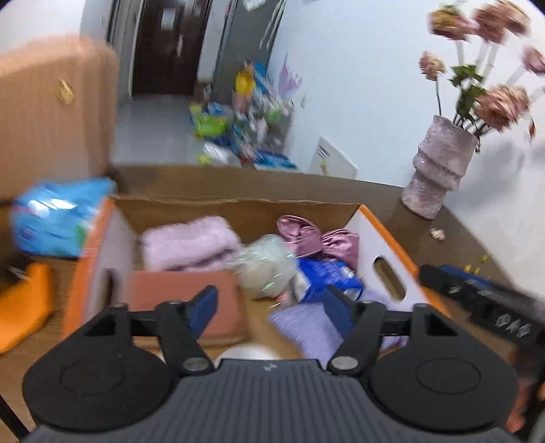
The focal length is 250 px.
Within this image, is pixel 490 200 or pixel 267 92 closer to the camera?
pixel 490 200

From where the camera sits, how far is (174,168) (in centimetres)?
44.6

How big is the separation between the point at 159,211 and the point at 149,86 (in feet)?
14.535

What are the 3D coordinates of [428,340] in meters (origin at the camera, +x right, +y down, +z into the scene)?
(0.047, 0.034, 0.060)

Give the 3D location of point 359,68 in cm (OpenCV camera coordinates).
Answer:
(45.1, -81.7, 106.7)

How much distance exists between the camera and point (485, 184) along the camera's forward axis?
20.86 inches

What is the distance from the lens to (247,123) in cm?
208.2

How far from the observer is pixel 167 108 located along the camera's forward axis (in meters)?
3.215

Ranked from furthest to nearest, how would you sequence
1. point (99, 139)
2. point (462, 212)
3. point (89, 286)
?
1. point (462, 212)
2. point (99, 139)
3. point (89, 286)

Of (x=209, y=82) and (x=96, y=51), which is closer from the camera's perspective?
(x=96, y=51)

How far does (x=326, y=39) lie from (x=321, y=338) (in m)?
1.765

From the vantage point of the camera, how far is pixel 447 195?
0.666m

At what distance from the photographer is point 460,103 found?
14.64 inches

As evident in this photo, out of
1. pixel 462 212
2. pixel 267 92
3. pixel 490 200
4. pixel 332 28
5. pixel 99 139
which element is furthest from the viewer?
pixel 267 92

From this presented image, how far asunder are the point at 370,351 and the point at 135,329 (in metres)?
0.084

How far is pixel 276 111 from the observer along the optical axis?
1737 millimetres

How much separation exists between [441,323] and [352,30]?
61.78 inches

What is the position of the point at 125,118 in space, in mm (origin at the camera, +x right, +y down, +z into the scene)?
(-1845, -1376, 2629)

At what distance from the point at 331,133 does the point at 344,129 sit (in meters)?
0.131

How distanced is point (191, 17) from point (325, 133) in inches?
141.35

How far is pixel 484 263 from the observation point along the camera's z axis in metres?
0.458

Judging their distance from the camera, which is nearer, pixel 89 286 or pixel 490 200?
pixel 89 286

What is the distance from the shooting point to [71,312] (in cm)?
13.0
